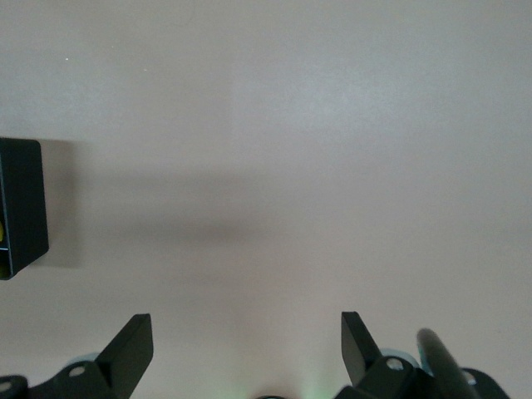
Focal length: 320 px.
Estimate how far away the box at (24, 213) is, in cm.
55.8
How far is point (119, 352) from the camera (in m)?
0.12
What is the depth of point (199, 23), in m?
0.54
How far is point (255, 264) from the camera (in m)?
0.63
